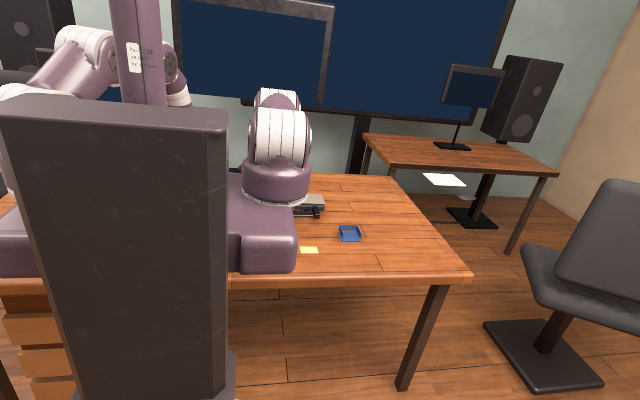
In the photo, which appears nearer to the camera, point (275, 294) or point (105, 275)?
point (105, 275)

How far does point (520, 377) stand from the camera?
1.716m

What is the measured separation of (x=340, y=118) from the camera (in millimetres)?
3062

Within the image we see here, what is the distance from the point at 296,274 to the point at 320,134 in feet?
7.187

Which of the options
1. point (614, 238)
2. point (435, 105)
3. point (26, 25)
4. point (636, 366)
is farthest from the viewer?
point (435, 105)

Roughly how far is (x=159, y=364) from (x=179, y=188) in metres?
0.294

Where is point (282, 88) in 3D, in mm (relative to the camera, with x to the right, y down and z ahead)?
(-161, -478, 1441)

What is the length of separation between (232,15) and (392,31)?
53.35 inches

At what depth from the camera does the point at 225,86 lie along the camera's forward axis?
139.8cm

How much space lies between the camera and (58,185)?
34.4cm

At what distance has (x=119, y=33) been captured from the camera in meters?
0.379

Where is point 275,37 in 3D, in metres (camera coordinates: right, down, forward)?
(-0.178, -0.648, 1.342)

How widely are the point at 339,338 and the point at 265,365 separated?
1.366 feet

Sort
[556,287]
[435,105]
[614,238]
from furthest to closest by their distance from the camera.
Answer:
[435,105], [556,287], [614,238]

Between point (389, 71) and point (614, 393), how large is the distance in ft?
7.420

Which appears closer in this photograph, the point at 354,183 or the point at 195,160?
the point at 195,160

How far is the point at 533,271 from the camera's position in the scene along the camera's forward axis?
5.381ft

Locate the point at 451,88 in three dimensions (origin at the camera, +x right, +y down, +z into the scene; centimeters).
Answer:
(90.2, -76.4, 230.7)

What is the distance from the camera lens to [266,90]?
0.713 m

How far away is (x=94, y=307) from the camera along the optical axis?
424 millimetres

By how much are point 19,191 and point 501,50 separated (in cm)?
356.0

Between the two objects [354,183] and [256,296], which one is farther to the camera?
[256,296]

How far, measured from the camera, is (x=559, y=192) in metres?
3.722
